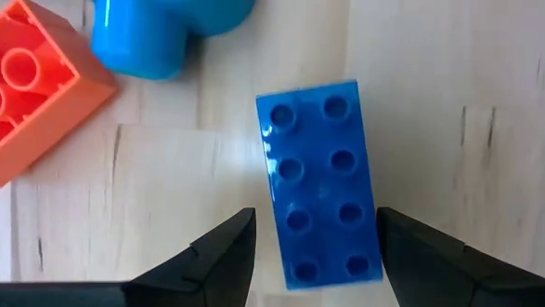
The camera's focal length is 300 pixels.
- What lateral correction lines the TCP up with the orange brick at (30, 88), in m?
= 0.094 left
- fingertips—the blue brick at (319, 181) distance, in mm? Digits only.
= 24
